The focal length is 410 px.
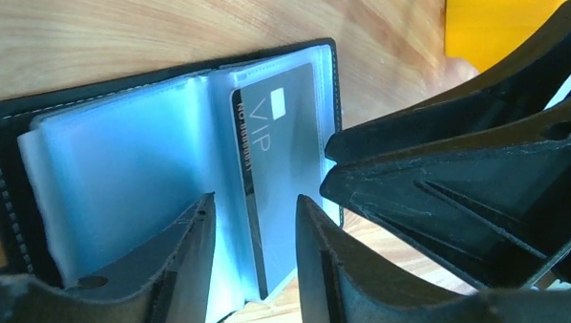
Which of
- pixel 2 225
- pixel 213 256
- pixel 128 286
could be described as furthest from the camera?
pixel 213 256

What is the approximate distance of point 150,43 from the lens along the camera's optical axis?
125mm

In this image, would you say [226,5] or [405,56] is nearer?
[226,5]

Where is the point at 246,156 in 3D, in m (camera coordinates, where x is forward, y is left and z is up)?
(0.147, 0.014, 0.002)

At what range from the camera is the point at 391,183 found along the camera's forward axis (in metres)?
0.155

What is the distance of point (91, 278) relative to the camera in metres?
0.075

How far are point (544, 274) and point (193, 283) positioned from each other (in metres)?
0.133

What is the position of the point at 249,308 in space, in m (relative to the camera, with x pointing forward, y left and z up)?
(0.188, 0.017, -0.067)

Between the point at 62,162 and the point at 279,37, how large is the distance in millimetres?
105

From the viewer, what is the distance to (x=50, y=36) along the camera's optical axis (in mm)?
102

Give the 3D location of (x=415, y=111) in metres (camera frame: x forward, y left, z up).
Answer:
(0.184, -0.056, 0.022)

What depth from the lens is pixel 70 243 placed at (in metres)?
0.106

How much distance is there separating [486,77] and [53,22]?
0.167 meters

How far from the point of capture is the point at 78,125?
0.103 m

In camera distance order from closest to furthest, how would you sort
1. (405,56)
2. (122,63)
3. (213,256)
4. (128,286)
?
(128,286) < (122,63) < (213,256) < (405,56)

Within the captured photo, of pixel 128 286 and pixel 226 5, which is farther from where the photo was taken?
pixel 226 5

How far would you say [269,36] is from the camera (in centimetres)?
16.9

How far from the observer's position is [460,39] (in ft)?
1.043

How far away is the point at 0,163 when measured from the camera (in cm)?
9.5

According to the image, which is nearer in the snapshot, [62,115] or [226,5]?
[62,115]

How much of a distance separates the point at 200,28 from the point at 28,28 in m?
0.056

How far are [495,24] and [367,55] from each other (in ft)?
0.405

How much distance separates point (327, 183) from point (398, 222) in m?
0.031
